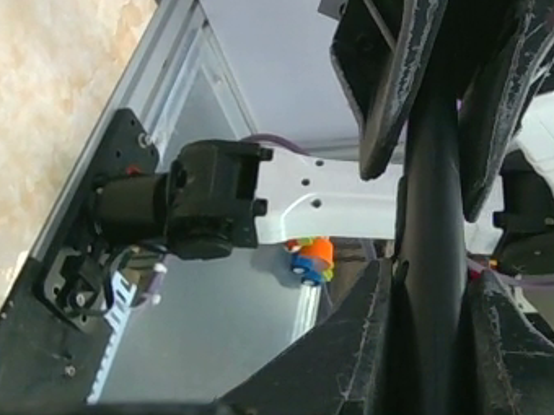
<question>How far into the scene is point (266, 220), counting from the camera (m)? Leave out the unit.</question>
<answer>0.550</answer>
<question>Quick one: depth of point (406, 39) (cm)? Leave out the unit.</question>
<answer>17.2</answer>
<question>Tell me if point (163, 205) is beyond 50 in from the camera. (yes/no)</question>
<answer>no</answer>
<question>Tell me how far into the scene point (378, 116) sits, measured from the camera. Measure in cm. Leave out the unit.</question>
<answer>17.5</answer>
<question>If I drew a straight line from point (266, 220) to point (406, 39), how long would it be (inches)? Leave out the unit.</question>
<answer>15.1</answer>
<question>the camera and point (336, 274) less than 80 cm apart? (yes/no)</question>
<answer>no</answer>
